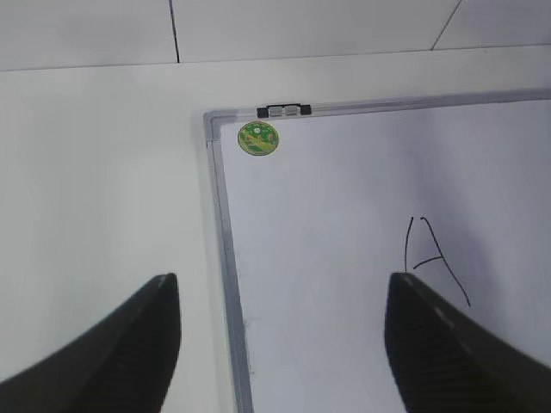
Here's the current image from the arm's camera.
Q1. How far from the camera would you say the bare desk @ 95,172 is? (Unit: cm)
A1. Approximately 52.4 cm

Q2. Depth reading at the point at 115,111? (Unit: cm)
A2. Approximately 56.7 cm

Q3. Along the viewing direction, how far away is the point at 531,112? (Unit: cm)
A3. Approximately 63.6 cm

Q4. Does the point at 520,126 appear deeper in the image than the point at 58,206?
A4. Yes

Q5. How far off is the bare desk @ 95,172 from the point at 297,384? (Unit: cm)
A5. Approximately 34.0 cm

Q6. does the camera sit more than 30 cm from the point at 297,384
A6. Yes

